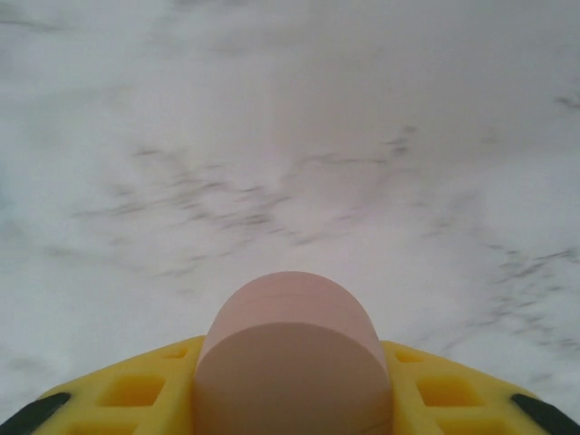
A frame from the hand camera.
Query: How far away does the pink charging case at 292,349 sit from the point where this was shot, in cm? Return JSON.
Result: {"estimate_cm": 6.5}
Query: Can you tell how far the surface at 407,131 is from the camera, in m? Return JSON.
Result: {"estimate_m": 0.171}
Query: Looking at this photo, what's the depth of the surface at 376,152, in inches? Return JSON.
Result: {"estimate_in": 6.9}
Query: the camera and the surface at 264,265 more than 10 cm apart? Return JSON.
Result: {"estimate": true}
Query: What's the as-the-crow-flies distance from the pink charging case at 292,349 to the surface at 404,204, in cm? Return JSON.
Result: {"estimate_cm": 12.7}
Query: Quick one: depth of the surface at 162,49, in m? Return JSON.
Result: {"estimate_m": 0.189}
